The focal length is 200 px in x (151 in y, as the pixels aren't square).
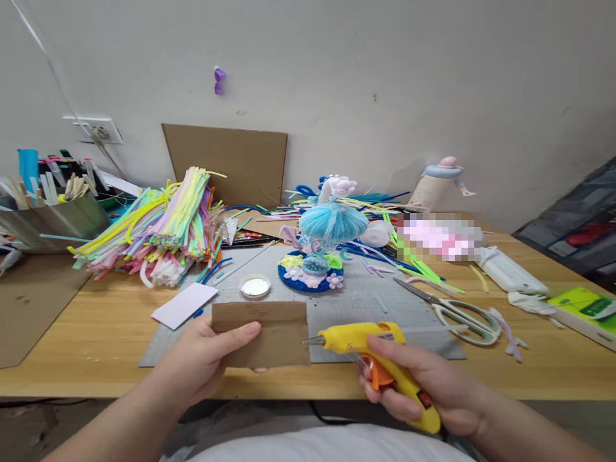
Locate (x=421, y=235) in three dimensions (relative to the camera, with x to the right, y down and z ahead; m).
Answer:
(0.320, 0.018, 0.629)

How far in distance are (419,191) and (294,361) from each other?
63.9 cm

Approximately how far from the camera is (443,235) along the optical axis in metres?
0.62

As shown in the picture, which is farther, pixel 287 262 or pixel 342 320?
pixel 287 262

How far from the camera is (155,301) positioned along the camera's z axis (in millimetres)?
328

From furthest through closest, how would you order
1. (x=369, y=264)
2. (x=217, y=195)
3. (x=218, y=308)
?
(x=217, y=195)
(x=369, y=264)
(x=218, y=308)

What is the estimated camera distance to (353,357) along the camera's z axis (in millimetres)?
224

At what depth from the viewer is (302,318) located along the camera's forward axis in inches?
8.47

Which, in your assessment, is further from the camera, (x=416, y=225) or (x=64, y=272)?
(x=416, y=225)

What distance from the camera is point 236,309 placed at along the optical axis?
203 mm

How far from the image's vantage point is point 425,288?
16.92 inches

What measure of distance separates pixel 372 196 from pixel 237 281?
1.687ft

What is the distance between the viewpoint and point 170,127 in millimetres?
462

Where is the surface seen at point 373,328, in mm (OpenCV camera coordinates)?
(68, 138, 229)

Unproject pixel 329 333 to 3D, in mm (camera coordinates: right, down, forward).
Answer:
(20, 134, 205)

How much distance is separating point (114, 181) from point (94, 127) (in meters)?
0.17

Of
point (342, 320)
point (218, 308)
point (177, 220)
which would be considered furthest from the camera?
point (177, 220)

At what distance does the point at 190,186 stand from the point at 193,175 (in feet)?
0.18

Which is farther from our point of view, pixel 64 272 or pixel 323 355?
pixel 64 272

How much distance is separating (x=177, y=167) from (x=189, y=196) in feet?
0.62

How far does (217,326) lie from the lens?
20.4 cm

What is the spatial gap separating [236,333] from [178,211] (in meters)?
0.34

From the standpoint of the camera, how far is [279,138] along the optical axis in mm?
499
